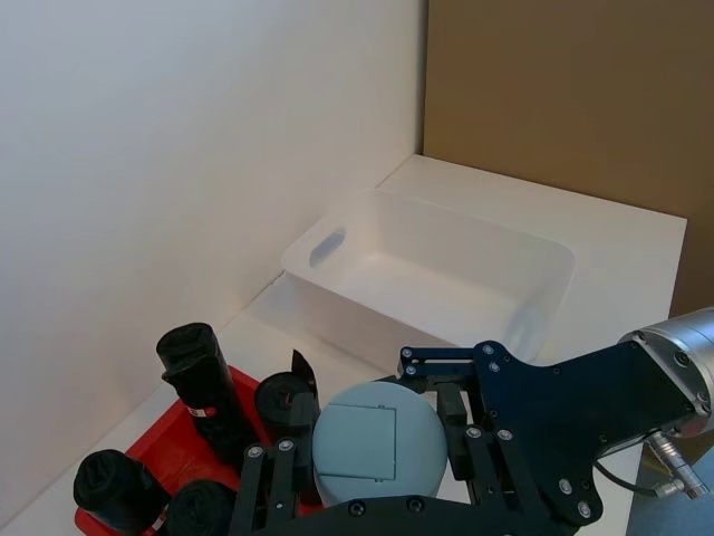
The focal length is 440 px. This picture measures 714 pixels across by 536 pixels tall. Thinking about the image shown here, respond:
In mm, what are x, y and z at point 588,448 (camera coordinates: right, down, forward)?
(99, 81, 188)

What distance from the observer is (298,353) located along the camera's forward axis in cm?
35.3

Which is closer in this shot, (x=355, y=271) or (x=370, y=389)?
(x=370, y=389)

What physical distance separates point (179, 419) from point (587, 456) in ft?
1.223

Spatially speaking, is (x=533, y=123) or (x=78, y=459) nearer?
(x=78, y=459)

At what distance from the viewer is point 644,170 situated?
70.3cm

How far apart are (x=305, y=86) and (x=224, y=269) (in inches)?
10.54

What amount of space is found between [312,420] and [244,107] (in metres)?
0.443

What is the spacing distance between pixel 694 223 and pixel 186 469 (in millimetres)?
814

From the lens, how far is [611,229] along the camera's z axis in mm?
701

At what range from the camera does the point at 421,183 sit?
0.843 metres

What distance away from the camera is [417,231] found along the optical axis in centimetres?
61.9

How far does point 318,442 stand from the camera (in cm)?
16.2

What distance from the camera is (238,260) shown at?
0.589 m

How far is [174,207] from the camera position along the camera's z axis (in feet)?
1.567

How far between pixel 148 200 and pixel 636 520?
3.893 feet

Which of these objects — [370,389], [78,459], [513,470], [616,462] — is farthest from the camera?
[78,459]

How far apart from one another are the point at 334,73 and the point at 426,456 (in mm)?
591

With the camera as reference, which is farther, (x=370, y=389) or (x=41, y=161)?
(x=41, y=161)

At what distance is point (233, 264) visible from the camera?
583 millimetres

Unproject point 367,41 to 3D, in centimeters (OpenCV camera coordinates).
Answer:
(1.3, -34.0, 67.8)

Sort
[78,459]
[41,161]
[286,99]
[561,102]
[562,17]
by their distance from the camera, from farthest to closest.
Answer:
[561,102] > [562,17] > [286,99] > [78,459] > [41,161]

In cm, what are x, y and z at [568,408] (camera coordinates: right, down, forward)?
(9.5, 6.7, 19.8)
